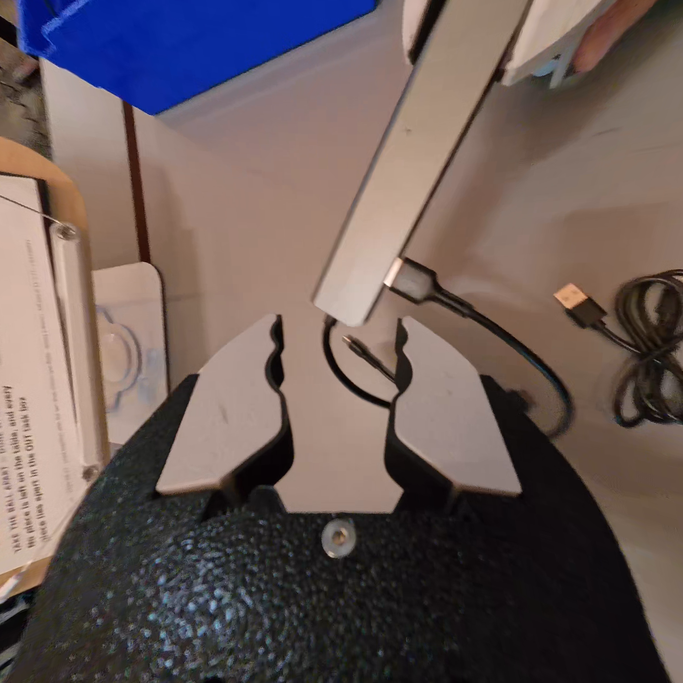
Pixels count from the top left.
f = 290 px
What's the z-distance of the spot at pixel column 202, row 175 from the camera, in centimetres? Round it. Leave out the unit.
30
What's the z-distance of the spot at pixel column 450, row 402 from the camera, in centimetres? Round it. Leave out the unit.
8
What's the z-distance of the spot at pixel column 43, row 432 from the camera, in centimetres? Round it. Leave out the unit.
21
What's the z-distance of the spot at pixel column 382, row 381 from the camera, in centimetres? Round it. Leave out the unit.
24
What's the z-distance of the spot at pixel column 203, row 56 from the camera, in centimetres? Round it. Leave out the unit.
26
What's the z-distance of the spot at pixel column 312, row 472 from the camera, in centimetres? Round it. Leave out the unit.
27
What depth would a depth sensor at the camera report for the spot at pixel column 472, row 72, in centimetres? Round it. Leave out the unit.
9
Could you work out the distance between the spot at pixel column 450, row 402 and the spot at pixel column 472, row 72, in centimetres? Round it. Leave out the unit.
11
